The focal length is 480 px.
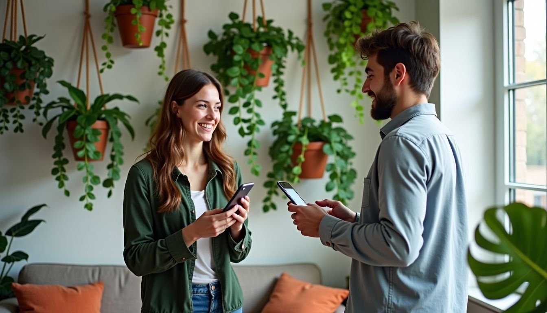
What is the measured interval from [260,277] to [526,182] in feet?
5.04

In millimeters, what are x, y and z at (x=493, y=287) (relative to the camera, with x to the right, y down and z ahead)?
(397, 235, 874)

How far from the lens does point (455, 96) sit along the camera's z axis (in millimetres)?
2689

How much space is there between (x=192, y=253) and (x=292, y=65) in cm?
169

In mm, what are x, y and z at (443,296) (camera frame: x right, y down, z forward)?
(455, 373, 1294)

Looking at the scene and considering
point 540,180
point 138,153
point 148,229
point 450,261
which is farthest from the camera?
point 138,153

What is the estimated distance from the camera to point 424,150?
1.24m

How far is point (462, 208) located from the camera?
138 centimetres

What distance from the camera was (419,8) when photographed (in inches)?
117

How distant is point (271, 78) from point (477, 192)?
1.37 metres

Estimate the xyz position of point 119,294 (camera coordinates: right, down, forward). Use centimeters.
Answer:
(-83, 75, 263)

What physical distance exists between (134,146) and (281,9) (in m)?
1.22

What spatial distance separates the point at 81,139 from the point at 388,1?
188 centimetres

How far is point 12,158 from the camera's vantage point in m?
2.71

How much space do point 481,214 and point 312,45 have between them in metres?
1.41

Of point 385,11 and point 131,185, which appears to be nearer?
point 131,185

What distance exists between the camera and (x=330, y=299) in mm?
2645

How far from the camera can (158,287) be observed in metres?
1.66

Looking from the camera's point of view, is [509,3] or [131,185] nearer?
[131,185]

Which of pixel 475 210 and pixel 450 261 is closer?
pixel 450 261

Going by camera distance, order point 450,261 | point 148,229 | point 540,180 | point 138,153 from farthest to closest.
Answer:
point 138,153, point 540,180, point 148,229, point 450,261

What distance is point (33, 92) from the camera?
2650 millimetres

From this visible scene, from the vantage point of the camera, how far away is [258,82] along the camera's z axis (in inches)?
108
